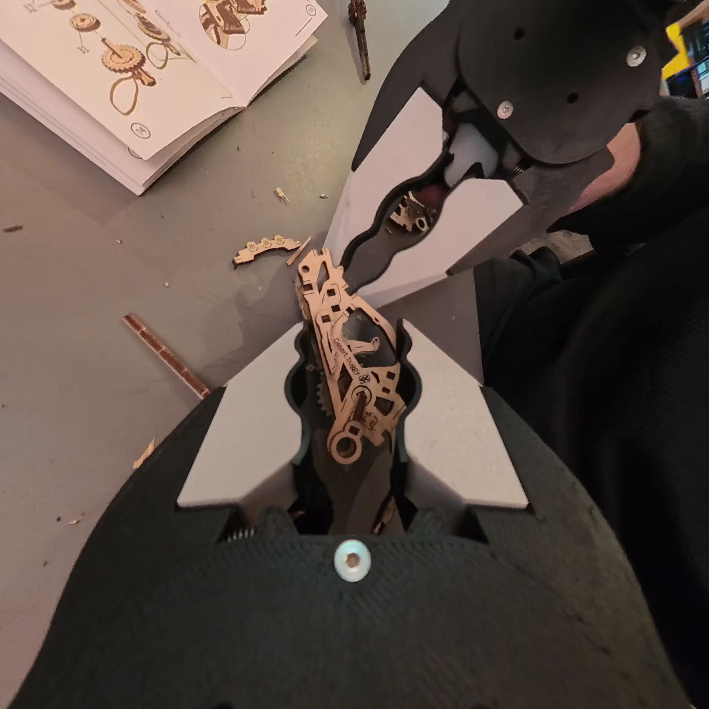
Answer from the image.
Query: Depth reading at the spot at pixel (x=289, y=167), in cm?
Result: ~18.3 cm.
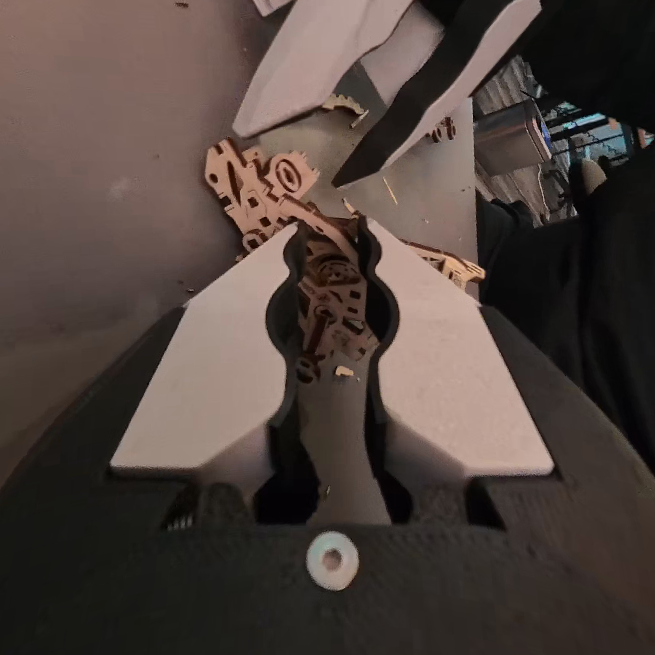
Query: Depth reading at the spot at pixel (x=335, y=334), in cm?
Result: ~16.3 cm.
